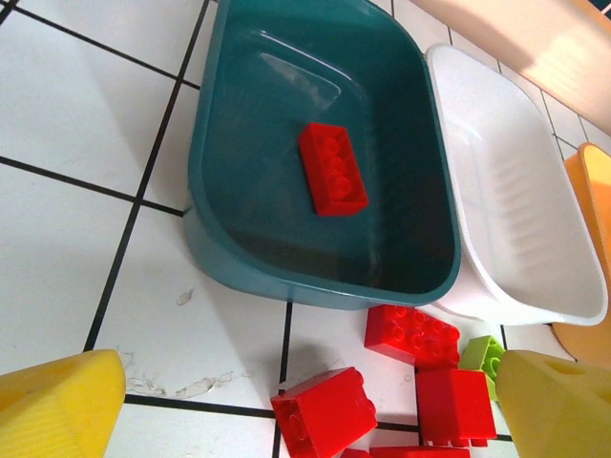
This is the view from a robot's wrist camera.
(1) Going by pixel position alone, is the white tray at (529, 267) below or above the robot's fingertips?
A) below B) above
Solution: B)
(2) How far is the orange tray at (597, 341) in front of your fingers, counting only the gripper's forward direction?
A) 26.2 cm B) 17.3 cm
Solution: B)
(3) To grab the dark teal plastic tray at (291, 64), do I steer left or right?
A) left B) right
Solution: A)
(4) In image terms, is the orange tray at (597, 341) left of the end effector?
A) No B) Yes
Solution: A)
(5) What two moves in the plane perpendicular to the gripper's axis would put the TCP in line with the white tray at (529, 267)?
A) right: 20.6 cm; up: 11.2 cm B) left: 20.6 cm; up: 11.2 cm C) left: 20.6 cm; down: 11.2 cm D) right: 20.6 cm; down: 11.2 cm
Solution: D)
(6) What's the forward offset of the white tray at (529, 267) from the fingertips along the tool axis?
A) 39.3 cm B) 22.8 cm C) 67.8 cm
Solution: B)
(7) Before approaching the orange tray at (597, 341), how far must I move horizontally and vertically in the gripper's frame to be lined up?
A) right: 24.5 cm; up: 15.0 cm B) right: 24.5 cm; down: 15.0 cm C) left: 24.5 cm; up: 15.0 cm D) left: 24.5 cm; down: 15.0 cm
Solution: B)
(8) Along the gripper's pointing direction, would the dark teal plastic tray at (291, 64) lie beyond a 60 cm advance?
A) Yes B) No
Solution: B)
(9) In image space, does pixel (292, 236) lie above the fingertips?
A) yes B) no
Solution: A)
